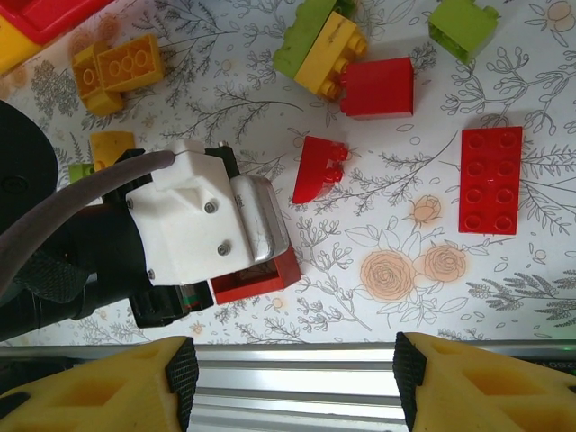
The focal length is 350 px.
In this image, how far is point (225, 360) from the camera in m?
0.33

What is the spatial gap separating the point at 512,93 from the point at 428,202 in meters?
0.08

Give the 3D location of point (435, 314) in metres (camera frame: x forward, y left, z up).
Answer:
(0.251, -0.104, -0.071)

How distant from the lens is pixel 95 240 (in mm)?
168

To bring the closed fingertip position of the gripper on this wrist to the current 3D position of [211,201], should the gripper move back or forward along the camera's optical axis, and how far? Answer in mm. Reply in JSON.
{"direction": "forward", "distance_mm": 64}

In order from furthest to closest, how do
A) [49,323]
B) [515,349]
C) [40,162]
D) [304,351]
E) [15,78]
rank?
[15,78] > [304,351] > [515,349] > [49,323] > [40,162]

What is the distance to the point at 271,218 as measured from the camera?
168mm

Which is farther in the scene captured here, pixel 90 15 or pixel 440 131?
pixel 90 15

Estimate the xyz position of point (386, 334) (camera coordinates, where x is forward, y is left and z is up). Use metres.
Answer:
(0.267, -0.073, -0.090)

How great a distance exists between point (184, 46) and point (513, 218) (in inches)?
11.12

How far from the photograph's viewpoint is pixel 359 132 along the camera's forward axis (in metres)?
0.25

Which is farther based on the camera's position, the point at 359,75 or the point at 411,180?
the point at 411,180

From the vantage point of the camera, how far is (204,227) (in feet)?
0.53

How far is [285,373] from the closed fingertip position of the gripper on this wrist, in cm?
23.8

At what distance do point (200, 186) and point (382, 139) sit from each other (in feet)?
0.48

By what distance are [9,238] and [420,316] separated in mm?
247

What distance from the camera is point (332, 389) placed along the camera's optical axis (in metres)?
0.29

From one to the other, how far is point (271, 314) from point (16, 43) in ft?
1.16

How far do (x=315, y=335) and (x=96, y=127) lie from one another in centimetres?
29.6

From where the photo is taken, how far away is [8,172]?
99mm

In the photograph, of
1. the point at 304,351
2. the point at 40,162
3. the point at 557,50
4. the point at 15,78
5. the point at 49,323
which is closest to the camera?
the point at 40,162

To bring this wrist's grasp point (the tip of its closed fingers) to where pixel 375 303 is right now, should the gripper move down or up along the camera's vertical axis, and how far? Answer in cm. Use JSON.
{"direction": "down", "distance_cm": 3.1}

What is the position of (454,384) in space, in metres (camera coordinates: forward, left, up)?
(0.063, -0.030, -0.031)

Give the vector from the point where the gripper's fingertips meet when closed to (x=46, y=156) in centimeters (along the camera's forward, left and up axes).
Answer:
(1.5, 7.7, 5.4)

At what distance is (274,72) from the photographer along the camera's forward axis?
10.68 inches

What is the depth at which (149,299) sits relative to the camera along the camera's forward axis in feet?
0.67

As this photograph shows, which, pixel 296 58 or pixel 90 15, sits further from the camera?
pixel 90 15
